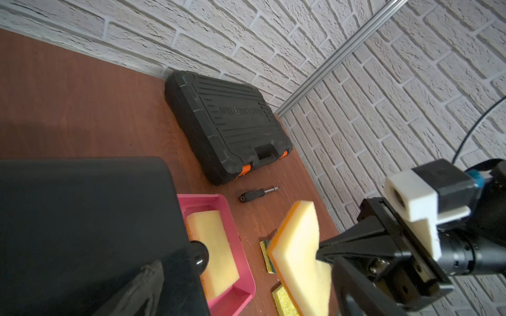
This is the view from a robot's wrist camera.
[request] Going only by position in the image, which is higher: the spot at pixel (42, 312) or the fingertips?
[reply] the fingertips
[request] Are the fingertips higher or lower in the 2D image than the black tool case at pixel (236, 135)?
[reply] lower
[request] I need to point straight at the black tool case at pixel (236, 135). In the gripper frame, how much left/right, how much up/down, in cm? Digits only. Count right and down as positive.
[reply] -3.1, 5.2
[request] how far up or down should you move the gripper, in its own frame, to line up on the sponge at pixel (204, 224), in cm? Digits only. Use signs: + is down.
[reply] 12.9
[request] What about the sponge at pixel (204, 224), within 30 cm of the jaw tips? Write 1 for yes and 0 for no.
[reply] 1
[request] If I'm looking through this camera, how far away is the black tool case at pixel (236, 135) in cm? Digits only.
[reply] 43.5
